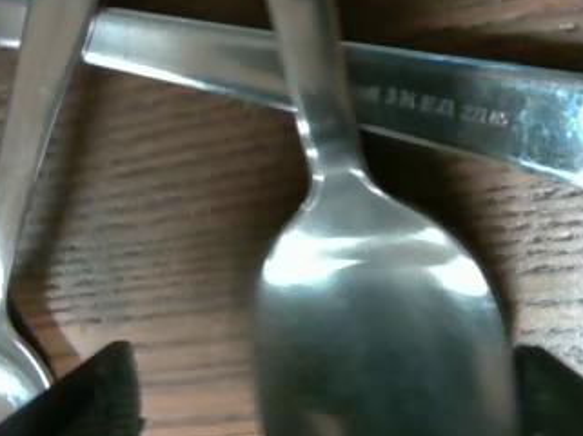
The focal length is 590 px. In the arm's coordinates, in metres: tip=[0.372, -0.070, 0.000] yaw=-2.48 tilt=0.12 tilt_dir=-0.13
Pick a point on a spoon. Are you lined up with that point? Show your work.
Spoon: pixel (382, 353)
Where the gripper would land: (320, 374)
Error right in the image ~ 0.009 m
Error up in the image ~ 0.007 m
Image right, in the arm's axes = (cos(yaw), sin(yaw)) = (cos(-2.48), sin(-2.48)) = (-0.789, -0.614)
Image up, in the arm's axes = (-sin(yaw), cos(yaw)) = (0.614, -0.789)
Move = error right * image right + error up * image up = 0.009 * (-0.789, -0.614) + 0.007 * (0.614, -0.789) = (-0.003, -0.011) m
Target = tip + move = (0.372, -0.070) + (-0.003, -0.011) = (0.369, -0.081) m
Length of the move = sqrt((-0.003)**2 + (-0.011)**2) = 0.011 m
Lined up (within 0.02 m)? 0.011 < 0.02, so yes
